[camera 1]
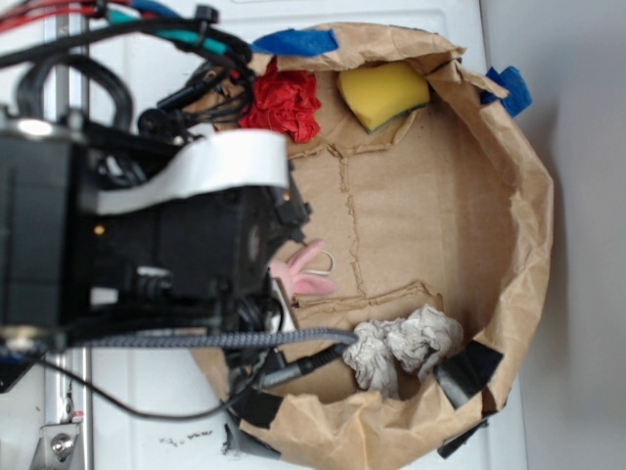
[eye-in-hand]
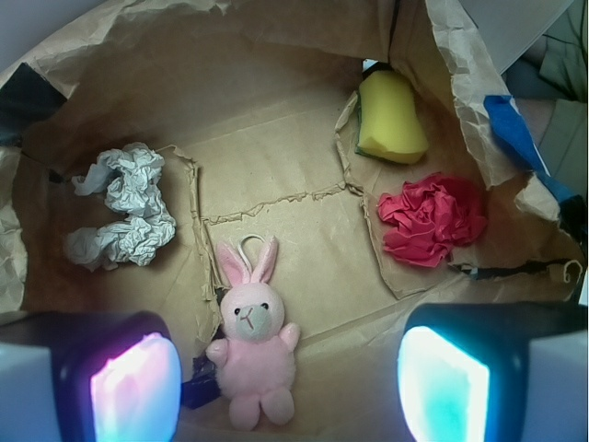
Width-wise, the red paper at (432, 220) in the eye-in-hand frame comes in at 2.2 inches.
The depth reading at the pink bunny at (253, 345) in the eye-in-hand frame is 6.5 inches.
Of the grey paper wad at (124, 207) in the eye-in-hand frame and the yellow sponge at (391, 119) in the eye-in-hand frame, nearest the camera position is the grey paper wad.
